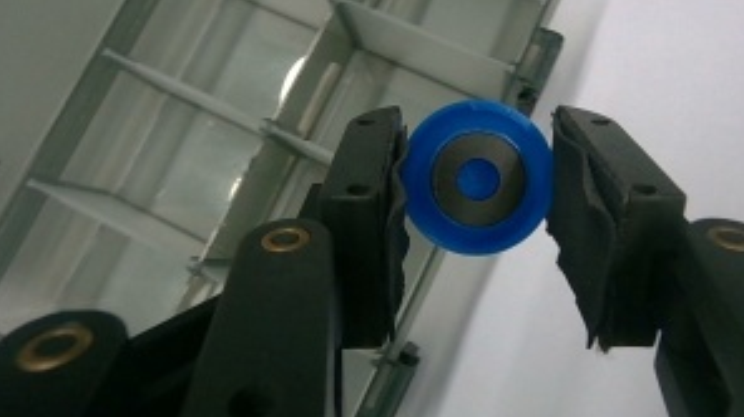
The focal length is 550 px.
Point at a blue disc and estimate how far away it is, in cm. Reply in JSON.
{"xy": [476, 172], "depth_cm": 9.6}
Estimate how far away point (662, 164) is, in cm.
20.7
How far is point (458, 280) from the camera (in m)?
0.204
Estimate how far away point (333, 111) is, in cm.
21.5
